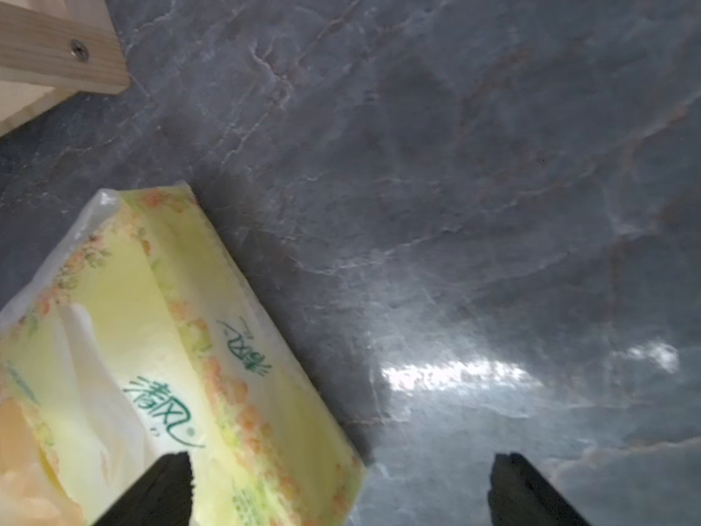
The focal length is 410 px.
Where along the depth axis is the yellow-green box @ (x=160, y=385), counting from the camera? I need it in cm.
13.1
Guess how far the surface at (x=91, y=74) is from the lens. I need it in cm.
14.0
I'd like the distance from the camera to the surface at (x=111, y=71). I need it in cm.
14.7
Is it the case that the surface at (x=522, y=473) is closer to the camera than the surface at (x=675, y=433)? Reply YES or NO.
YES
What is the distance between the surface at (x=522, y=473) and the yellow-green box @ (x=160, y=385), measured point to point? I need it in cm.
10.6
